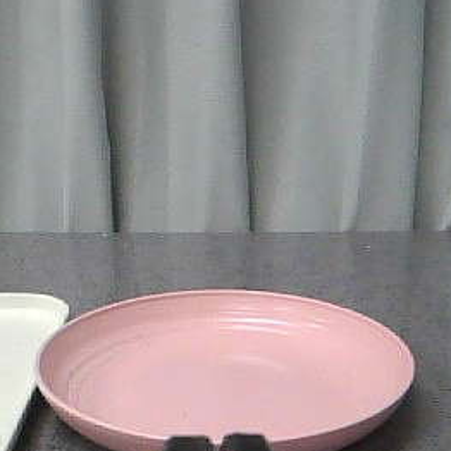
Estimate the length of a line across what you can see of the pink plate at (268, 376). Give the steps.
True size ≈ 19.0 cm
Endpoints: (38, 373), (412, 378)
Size in the image = √((412 − 38)² + (378 − 373)²) = 374 px
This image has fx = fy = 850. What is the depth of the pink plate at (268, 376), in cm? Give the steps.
Depth = focal length × true size / size in the image = 850 × 19.0 / 374 = 43.2 cm
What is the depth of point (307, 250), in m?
0.752
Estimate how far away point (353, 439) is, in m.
0.396
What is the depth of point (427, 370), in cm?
50.1
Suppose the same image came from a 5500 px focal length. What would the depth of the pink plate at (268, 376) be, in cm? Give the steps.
Depth = focal length × true size / size in the image = 5500 × 19.0 / 374 = 279.4 cm
